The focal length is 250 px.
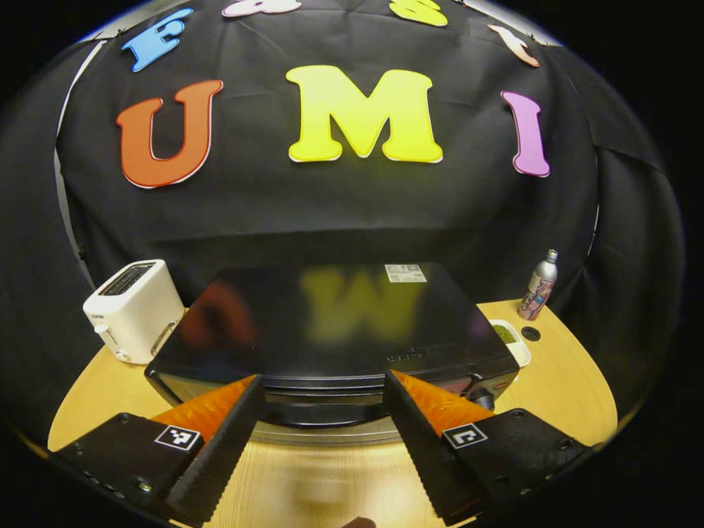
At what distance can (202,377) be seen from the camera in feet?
0.439

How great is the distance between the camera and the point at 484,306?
49.1 centimetres

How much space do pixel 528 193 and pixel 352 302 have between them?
58.5 cm

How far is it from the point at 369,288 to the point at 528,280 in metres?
0.606

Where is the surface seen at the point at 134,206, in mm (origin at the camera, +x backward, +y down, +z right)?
(-407, -166, -506)

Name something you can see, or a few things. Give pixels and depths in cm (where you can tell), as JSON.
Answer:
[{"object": "wooden table", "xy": [570, 384]}, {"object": "closed glossy black electric oven", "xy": [328, 331], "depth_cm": 19.0}]

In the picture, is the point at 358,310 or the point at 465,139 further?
the point at 465,139

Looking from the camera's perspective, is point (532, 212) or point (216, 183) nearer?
point (216, 183)

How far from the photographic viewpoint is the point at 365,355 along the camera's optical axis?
0.544 feet

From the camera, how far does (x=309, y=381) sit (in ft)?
0.465

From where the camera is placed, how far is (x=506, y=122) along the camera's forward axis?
0.421 metres

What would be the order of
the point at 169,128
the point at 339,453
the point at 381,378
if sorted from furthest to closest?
the point at 169,128 → the point at 339,453 → the point at 381,378

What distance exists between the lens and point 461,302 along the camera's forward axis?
228mm

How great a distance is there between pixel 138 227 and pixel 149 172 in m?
0.155

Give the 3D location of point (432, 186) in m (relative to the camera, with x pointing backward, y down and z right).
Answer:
(-0.497, -0.189, 0.176)

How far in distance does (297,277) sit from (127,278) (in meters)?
0.350

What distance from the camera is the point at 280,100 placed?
38.9 cm

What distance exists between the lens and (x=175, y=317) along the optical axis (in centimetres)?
41.3
